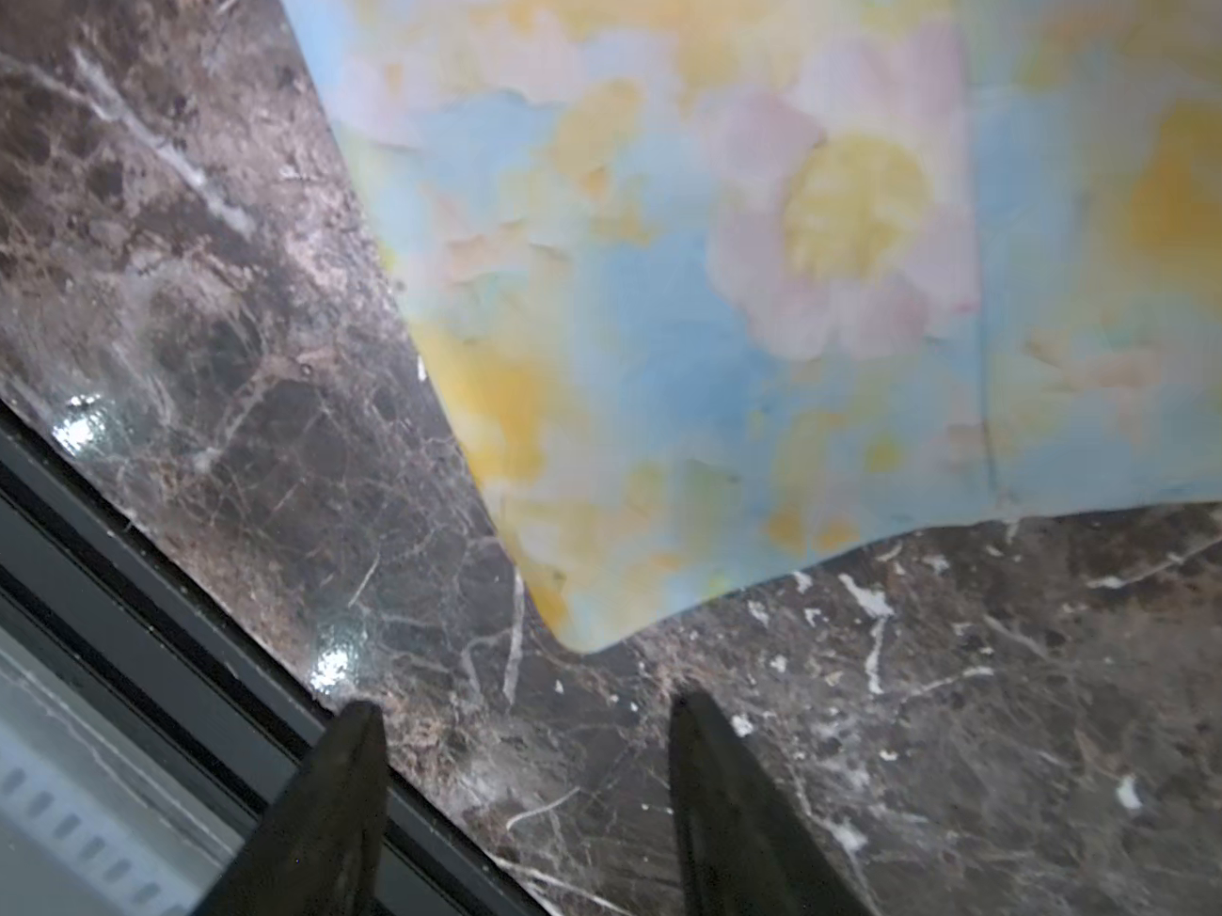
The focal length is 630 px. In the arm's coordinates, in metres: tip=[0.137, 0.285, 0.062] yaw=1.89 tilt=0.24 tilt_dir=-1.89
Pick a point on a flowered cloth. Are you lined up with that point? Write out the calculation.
Flowered cloth: pixel (889, 162)
Spot straight below the gripper: (567, 534)
Error right in the picture ≈ 0.054 m
Error up in the picture ≈ 0.075 m
Picture right, in the arm's axes = (cos(yaw), sin(yaw)) = (cos(1.89), sin(1.89)) = (-0.314, 0.949)
Picture up, in the arm's axes = (-sin(yaw), cos(yaw)) = (-0.949, -0.314)
Move = error right × picture right + error up × picture up = 0.054 × (-0.314, 0.949) + 0.075 × (-0.949, -0.314) = (-0.088, 0.028) m
Target = tip + move = (0.137, 0.285) + (-0.088, 0.028) = (0.049, 0.313) m
Distance to move = √((-0.088)² + 0.028²) = 0.092 m
Lined up (within 0.02 m)? 0.092 ≥ 0.02, so no
